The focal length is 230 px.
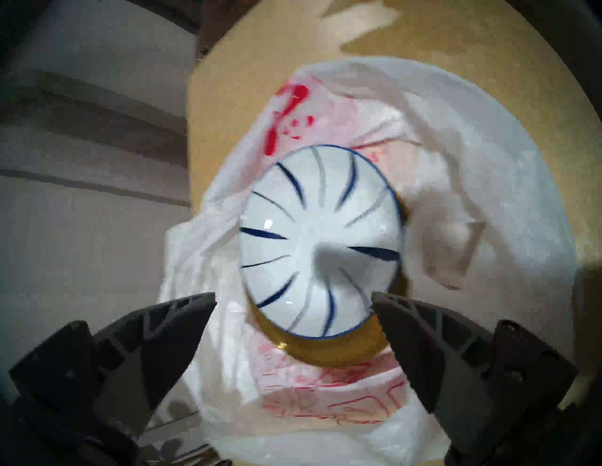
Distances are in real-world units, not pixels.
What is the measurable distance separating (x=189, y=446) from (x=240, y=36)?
5.676 feet

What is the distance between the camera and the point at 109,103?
4.449ft

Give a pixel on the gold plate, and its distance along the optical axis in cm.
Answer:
(328, 352), 22.7 cm

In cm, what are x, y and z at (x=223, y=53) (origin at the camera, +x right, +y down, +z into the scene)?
(-17.2, -41.3, 47.4)

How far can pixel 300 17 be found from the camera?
0.336 metres

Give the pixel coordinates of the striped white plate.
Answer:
(321,241)

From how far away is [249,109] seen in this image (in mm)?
383

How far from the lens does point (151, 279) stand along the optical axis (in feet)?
3.843

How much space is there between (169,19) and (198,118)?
3.330 m

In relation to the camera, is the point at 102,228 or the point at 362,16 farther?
the point at 102,228

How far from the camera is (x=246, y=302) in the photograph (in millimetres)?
309

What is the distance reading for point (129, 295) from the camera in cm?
119.5

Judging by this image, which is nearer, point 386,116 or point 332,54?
point 386,116

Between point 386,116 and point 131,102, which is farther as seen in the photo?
point 131,102

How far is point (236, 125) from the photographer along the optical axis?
1.319 ft

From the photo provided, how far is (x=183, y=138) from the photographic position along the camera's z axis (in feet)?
6.278

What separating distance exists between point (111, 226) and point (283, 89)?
1306 mm

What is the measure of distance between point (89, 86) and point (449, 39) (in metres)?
1.982

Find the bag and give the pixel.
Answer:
[482,182]

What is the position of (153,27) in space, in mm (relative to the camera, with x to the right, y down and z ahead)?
(-1636, -2326, 2015)
